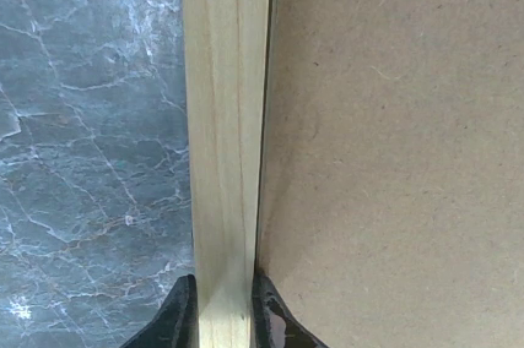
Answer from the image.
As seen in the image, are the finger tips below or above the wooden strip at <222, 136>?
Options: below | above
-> below
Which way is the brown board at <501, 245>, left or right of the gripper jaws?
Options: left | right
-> right
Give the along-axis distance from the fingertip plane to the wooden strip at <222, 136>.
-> 0.009m
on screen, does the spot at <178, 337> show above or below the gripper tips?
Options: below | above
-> below
